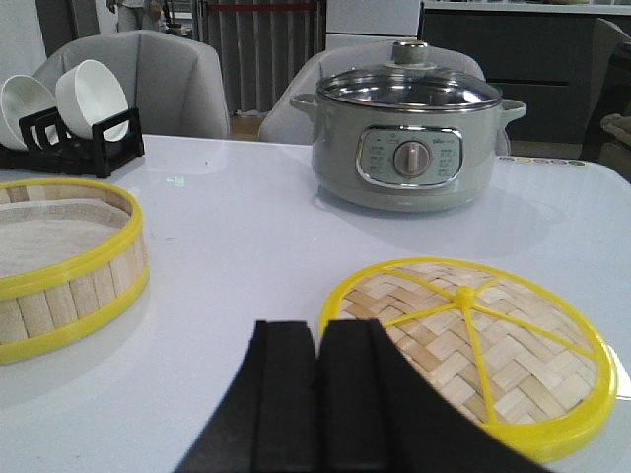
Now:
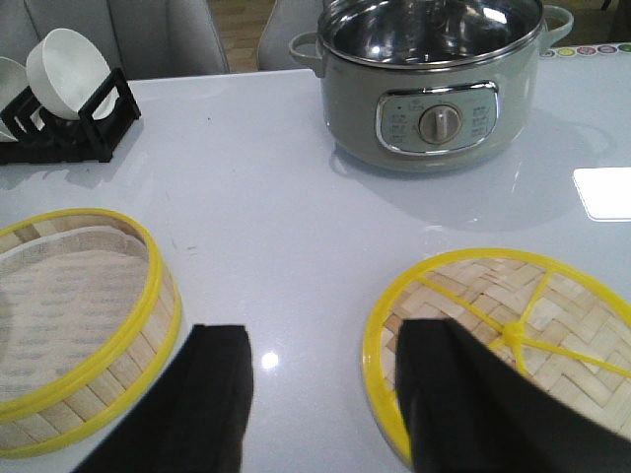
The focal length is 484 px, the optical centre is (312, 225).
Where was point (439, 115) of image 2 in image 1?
[411, 150]
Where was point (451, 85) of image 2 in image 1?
[424, 125]
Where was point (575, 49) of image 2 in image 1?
[531, 159]
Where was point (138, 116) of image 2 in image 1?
[141, 154]
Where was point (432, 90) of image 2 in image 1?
[408, 127]
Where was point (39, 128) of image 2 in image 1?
[52, 143]
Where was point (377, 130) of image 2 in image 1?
[357, 161]
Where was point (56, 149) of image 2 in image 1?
[60, 161]
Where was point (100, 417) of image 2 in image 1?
[44, 338]
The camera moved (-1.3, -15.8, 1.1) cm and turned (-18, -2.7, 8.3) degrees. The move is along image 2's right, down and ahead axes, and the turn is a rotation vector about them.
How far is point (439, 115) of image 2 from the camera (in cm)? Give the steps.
Same point in image 1: (411, 150)
Lens distortion: small
Without the rotation = (411, 150) rotated by (18, 2.7, -8.3) degrees = (422, -39)
Disparity in y = -39 - 115 = -154 px
Pixels from centre = -39 - 225 = -264 px
Depth = (focal length · move down - pixels from centre · move ahead) / disparity = (484 · (-15.8) - (-264) · 1.1) / (-154) = (-7647.2 - (-290.4)) / (-154) = -7356.8 / (-154) = 47.8 cm
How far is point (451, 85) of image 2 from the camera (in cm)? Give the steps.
Same point in image 1: (424, 125)
Lens distortion: small
Without the rotation = (424, 125) rotated by (18, 2.7, -8.3) degrees = (435, -73)
Disparity in y = -73 - 85 = -158 px
Pixels from centre = -73 - 225 = -298 px
Depth = (focal length · move down - pixels from centre · move ahead) / disparity = (484 · (-15.8) - (-298) · 1.1) / (-158) = (-7647.2 - (-327.8)) / (-158) = -7319.4 / (-158) = 46.3 cm
